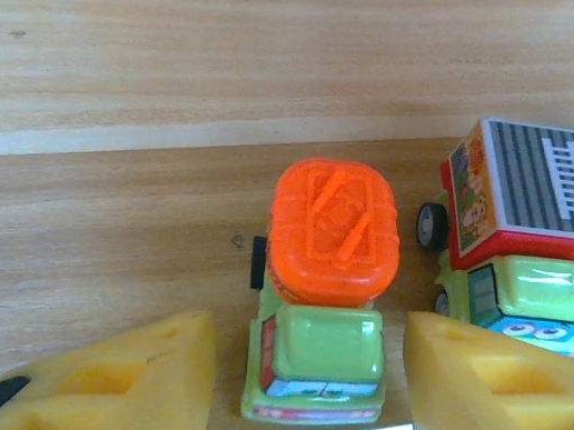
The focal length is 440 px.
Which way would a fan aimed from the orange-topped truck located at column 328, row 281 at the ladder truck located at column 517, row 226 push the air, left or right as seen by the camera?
right

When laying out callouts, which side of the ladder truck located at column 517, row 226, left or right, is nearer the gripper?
left

